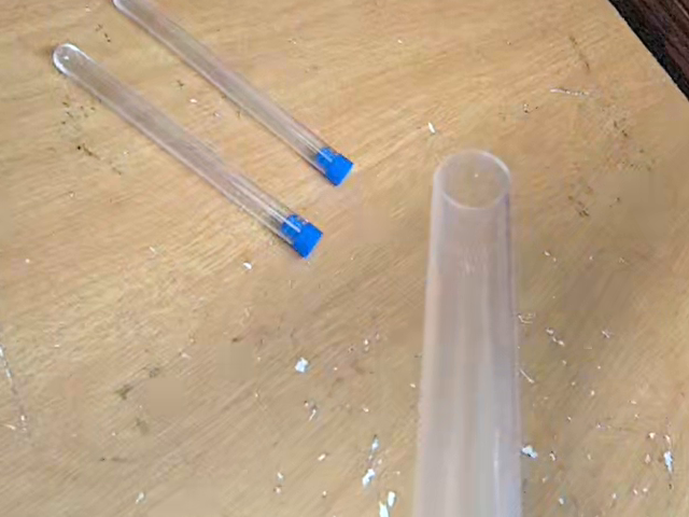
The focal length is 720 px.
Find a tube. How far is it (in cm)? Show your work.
Location: (69, 59)
Edges: (55, 49), (315, 246)
Size in pixels = √((315 - 55)² + (246 - 49)²) = 326 px
True size ≈ 16.6 cm
Depth = focal length · true size / size in pixels = 720 · 16.6 / 326 = 36.7 cm
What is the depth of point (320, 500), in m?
0.34
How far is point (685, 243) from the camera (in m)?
0.63
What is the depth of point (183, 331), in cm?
34.4
